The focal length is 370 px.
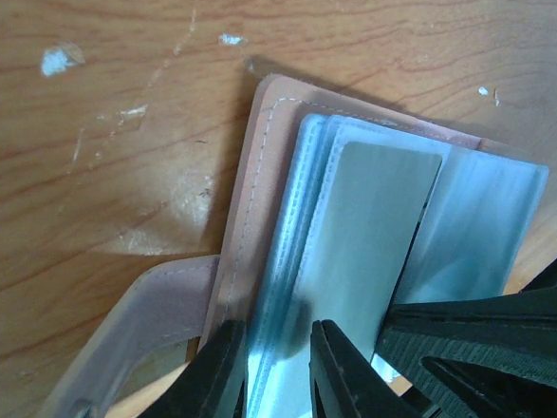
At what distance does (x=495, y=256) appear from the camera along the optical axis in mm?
171

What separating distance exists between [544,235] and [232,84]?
0.266 m

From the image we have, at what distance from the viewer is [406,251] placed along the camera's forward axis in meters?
0.125

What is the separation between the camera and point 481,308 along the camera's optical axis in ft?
0.413

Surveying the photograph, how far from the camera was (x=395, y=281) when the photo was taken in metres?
0.128

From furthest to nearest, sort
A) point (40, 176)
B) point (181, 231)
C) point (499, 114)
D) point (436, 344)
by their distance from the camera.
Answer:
point (499, 114), point (436, 344), point (181, 231), point (40, 176)

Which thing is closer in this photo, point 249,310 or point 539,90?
point 249,310

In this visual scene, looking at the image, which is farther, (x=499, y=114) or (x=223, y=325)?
(x=499, y=114)

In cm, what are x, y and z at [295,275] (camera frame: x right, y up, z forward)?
(0.4, -1.6, 9.2)

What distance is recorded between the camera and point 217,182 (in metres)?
0.082

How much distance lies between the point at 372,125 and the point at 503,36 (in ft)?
0.281

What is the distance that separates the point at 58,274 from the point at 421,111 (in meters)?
0.111

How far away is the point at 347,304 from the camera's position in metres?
0.112

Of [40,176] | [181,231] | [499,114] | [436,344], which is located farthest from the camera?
[499,114]

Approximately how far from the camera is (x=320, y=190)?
3.40 inches

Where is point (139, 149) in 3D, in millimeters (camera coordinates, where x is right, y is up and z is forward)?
(-26, 11, 69)

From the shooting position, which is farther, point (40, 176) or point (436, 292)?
point (436, 292)

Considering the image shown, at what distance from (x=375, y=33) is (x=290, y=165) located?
4.3 centimetres

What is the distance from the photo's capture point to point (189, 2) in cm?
6.6

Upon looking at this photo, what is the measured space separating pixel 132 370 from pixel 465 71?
0.449 ft

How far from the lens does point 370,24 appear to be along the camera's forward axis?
0.308 feet

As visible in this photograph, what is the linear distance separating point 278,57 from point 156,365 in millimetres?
78

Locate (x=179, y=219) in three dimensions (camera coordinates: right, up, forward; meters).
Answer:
(-0.021, -0.002, 0.080)
